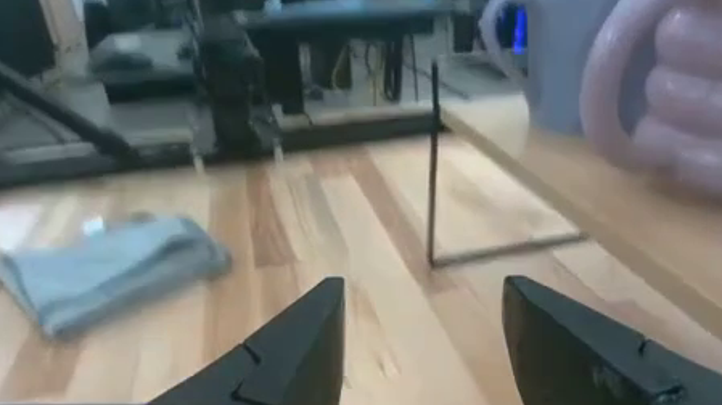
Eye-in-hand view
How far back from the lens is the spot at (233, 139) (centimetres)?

Roughly 71.9cm.

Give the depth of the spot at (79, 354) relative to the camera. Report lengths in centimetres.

Roughly 38.7cm.

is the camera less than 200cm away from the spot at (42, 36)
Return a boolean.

False

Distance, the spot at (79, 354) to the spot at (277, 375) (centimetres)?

Roughly 38.6cm.

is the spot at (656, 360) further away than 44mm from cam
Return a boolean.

True

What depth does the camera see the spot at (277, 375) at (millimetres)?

Roughly 66mm.

